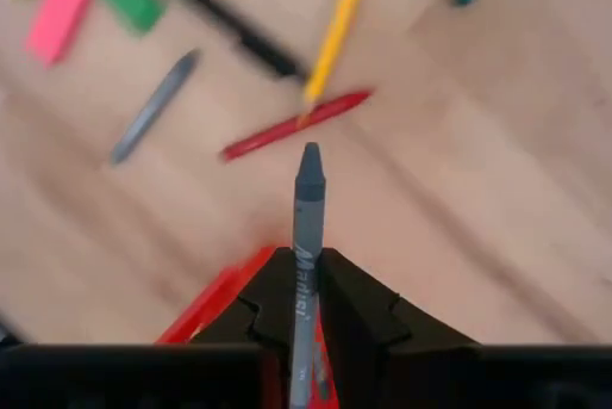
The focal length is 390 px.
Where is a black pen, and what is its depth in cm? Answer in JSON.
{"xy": [242, 33], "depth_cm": 19.1}
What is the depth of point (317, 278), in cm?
10.4
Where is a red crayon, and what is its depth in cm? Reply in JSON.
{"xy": [294, 123], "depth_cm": 20.1}
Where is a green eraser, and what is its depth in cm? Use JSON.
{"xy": [127, 2], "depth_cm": 20.2}
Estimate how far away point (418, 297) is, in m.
0.222
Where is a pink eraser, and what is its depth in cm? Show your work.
Location: (57, 37)
Edges: (38, 12), (79, 29)
Size in the image = sqrt((79 - 38)^2 + (29 - 12)^2) = 44 px
Real size: about 2.4 cm
Distance = focal length * real size / size in the image = 390 * 2.4 / 44 = 21.3 cm
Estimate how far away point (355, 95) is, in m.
0.188
